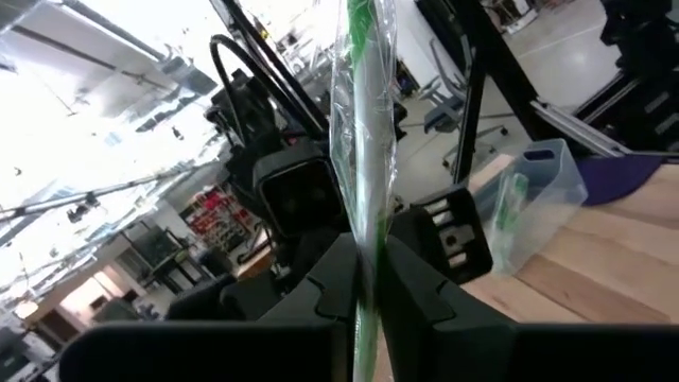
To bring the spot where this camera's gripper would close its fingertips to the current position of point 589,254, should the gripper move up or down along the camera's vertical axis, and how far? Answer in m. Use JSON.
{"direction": "down", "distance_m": 0.049}

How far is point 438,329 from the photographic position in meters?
0.056

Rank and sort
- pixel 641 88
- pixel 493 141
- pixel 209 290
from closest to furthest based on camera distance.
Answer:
1. pixel 209 290
2. pixel 641 88
3. pixel 493 141

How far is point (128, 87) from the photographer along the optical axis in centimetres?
417.2

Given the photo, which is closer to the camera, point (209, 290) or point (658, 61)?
point (209, 290)

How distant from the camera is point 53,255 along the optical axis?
421.9 centimetres

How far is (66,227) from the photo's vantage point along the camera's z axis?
4.323 meters

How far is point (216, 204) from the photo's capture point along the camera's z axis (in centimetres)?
500.0

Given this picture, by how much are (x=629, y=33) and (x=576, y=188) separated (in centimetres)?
35.4

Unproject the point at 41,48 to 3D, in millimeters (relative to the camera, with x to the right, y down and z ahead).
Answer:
(-2723, -1324, 3087)

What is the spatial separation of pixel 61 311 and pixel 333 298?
5.492 m

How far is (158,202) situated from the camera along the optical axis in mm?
4799

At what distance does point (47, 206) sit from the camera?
13.421 ft

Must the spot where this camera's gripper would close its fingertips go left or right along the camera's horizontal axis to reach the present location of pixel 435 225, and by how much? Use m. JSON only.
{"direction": "right", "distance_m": 0.041}

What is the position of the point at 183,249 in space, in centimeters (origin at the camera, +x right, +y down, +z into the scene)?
(-227.1, 79.8, 489.2)

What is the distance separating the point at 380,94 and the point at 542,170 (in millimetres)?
493

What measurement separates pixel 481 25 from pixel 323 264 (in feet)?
1.857

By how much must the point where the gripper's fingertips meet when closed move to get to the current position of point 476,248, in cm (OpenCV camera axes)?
(7.1, 1.4, 9.6)

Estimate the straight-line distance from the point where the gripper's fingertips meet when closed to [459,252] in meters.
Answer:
0.115

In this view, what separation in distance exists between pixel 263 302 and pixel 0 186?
5.143 meters

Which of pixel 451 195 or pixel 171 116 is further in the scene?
pixel 171 116

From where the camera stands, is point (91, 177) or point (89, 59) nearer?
point (89, 59)

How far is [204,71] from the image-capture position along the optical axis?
4.485m

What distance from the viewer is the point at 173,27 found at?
3.821 metres

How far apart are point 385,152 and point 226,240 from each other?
5.294m

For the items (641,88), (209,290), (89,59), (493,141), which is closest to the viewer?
(209,290)

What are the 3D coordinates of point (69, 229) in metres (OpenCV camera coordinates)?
(-3.488, 0.457, 4.350)
